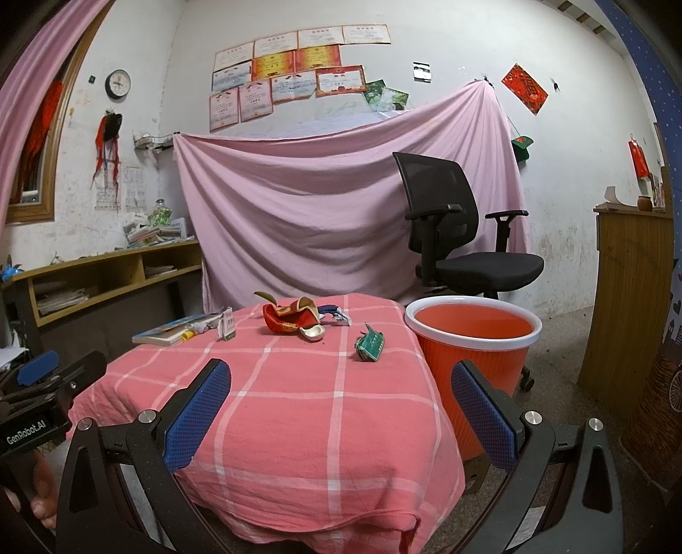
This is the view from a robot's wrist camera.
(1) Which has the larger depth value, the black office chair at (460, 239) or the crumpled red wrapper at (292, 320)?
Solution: That would be the black office chair.
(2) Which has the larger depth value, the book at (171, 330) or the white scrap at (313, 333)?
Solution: That would be the book.
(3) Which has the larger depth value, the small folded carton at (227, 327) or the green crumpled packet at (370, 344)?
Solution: That would be the small folded carton.
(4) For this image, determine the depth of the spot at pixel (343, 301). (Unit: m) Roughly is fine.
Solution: That's 0.59 m.
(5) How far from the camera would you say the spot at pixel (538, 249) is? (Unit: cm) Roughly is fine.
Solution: Maybe 127 cm.
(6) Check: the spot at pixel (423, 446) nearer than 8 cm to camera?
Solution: no
